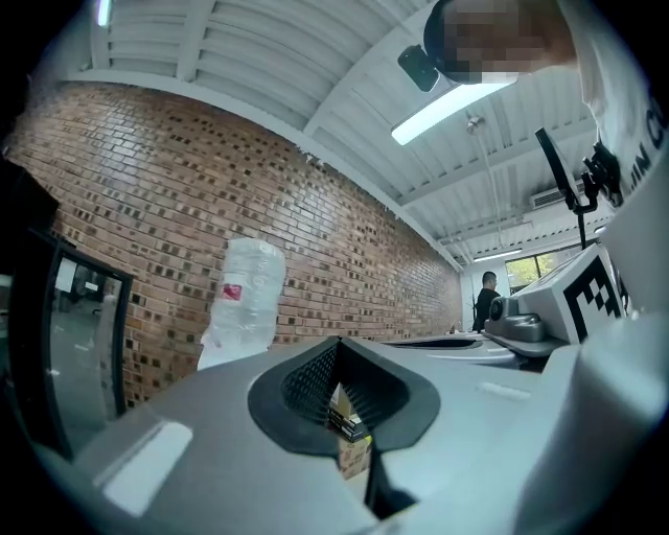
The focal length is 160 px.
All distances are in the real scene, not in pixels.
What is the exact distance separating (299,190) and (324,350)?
4.058 feet

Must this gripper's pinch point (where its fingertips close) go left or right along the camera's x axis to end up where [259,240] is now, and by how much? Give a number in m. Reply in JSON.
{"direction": "left", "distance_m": 0.298}

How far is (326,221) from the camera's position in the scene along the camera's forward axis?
123.5cm

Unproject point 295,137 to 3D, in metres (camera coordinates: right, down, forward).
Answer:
(-0.375, -1.170, 1.182)

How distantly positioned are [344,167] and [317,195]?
595mm

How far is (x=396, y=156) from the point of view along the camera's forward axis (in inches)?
62.88

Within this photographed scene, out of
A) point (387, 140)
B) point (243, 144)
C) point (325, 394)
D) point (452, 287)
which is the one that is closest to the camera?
point (325, 394)

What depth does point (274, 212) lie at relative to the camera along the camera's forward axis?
0.975 metres

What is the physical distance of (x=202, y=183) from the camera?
0.701 meters

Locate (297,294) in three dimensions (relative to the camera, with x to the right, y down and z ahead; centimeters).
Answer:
(-24.9, 18.4, 97.9)

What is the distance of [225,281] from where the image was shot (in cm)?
48.7

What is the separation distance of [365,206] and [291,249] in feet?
3.254

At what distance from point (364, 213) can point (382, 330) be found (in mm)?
1177

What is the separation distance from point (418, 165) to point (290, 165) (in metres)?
1.573

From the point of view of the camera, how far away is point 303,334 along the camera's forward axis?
0.950m

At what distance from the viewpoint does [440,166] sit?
1.588 metres

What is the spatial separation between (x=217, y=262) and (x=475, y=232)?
380.7cm

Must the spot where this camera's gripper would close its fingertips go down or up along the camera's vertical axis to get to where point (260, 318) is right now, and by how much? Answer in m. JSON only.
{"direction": "down", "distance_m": 0.130}

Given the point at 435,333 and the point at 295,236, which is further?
the point at 435,333

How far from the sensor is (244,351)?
448 millimetres

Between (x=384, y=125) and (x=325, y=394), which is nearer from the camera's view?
(x=325, y=394)

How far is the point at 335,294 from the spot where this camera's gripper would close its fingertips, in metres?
1.059

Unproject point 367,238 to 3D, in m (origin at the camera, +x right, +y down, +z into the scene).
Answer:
(0.303, -0.261, 1.511)

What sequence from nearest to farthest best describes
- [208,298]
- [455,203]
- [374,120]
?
[208,298] → [374,120] → [455,203]

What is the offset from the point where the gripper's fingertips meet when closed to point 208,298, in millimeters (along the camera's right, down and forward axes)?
(-661, 116, 558)

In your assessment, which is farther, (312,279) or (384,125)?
(384,125)

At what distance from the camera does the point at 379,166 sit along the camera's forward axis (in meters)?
1.780
